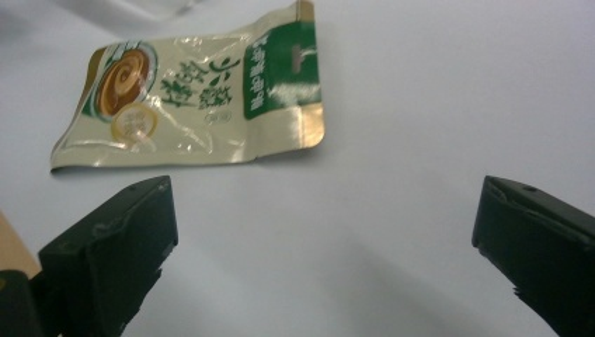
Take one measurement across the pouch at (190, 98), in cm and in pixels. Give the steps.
Actual span ≈ 16.4 cm
Endpoints: (69, 126), (318, 70)
Span in the image = √((318 − 69)² + (126 − 70)²) = 255 px
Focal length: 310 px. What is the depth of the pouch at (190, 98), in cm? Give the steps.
Distance from the camera = focal length × actual span / span in the image = 310 × 16.4 / 255 = 19.9 cm
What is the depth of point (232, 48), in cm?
22.5
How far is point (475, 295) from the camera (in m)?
0.129
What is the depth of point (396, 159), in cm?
16.9
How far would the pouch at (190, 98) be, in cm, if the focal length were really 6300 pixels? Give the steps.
Distance from the camera = focal length × actual span / span in the image = 6300 × 16.4 / 255 = 405.2 cm
